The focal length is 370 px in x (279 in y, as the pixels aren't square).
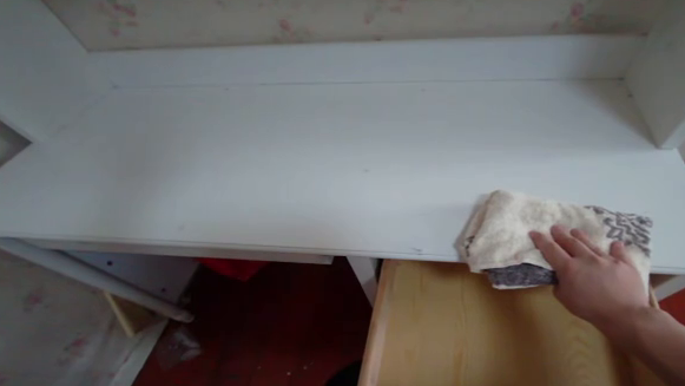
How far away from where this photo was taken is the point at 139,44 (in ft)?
3.142

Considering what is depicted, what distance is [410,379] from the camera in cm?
47.2

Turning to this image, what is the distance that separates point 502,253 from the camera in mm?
391

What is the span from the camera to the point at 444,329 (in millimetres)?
525

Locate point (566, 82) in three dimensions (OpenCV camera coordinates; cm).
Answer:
(45.0, -28.2, 73.5)

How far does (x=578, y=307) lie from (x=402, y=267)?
0.337m

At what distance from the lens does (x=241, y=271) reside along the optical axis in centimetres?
135.6

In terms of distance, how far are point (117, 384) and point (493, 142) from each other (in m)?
1.490

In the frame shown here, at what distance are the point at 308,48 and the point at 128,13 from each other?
367 mm

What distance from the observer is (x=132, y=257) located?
1099 millimetres

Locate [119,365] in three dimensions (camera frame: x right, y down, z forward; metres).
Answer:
(-0.730, 0.760, 1.193)

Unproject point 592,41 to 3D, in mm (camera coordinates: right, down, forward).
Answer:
(491, -377, 731)

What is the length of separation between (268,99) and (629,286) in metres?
0.790

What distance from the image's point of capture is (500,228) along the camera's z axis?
41.9 centimetres

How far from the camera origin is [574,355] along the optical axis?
1.469 feet

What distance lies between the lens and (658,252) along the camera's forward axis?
42.1 cm
